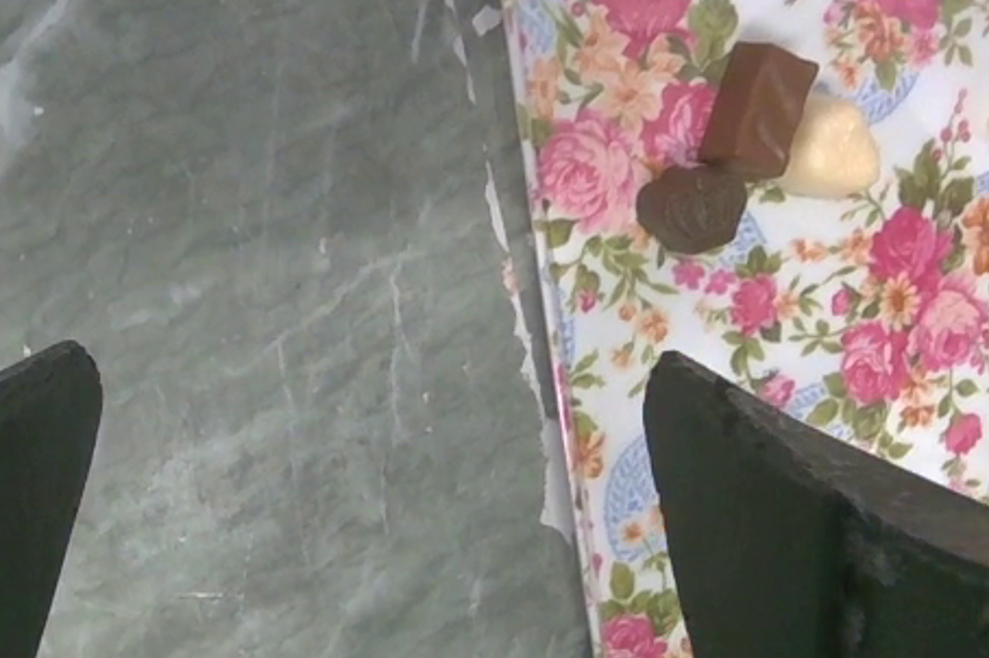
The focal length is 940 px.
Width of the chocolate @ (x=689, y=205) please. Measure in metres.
about 0.029 metres
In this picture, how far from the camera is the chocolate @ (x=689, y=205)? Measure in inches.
about 9.9 inches
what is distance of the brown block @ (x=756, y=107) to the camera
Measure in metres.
about 0.256 metres
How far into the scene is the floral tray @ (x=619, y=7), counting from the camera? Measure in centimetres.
about 25.6 centimetres
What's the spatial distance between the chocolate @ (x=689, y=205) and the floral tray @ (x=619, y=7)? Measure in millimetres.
about 57 millimetres
